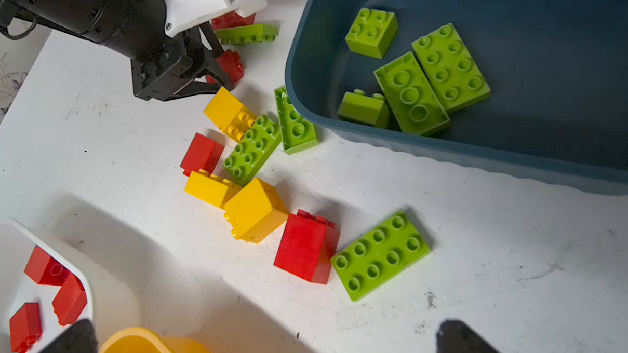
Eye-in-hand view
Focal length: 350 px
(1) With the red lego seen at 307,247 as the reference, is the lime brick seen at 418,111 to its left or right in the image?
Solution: right
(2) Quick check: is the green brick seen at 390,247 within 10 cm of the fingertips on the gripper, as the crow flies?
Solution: no
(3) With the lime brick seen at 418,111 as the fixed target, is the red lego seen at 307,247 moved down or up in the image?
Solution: up
